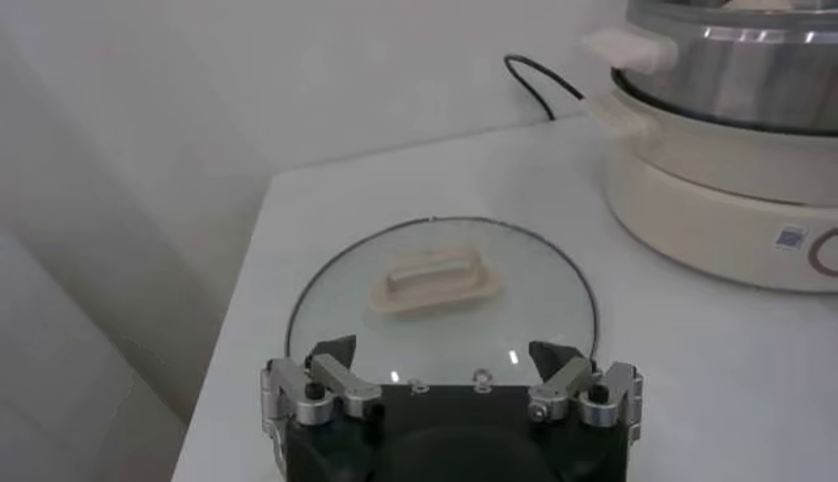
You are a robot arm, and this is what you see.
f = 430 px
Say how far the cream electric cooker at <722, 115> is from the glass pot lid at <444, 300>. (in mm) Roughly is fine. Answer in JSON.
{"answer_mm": 254}

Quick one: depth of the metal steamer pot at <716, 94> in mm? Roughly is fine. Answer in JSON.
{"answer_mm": 311}

